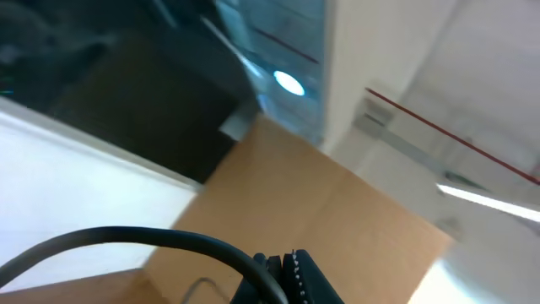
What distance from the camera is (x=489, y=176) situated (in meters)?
2.647

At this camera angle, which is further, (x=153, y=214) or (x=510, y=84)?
(x=510, y=84)

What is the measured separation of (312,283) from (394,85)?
2772mm

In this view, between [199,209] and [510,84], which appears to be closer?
[199,209]

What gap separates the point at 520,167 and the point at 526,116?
0.640 m

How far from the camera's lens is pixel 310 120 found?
2.134m

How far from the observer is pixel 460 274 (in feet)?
8.863

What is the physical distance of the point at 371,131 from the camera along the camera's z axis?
9.997ft

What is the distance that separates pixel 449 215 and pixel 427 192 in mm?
314

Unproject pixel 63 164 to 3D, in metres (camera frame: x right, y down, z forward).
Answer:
(-0.392, 0.019, 0.507)

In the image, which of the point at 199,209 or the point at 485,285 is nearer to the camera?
the point at 199,209

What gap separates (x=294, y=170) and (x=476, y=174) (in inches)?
103.51

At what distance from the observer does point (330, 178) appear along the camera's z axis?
3.090ft

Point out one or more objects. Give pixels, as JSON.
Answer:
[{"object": "black cable", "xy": [126, 235]}]

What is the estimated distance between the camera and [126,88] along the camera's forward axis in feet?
2.200

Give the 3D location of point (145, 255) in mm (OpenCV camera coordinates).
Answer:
(-442, 353, 946)

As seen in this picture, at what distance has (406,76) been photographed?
2399mm

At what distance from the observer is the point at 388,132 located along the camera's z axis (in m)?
2.979
